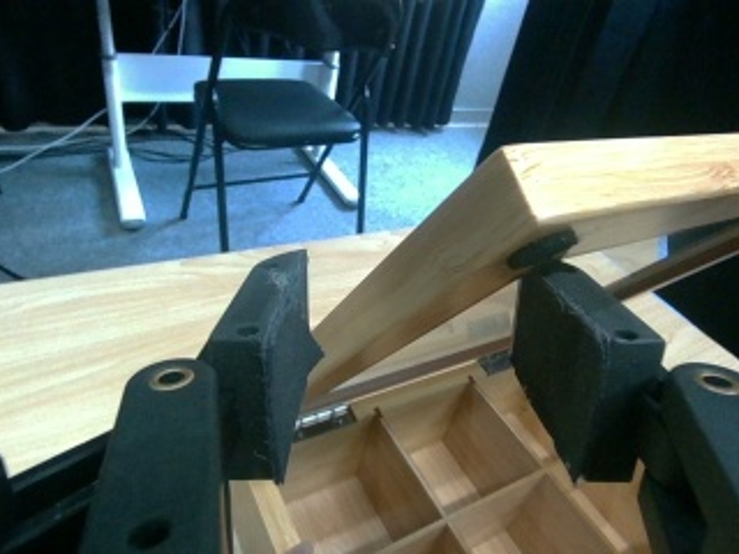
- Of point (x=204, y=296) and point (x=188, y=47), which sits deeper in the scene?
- Point (x=188, y=47).
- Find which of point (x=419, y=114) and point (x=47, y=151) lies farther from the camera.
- Point (x=419, y=114).
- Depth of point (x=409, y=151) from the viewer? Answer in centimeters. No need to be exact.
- 225 centimeters.
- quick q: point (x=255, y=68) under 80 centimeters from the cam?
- No.
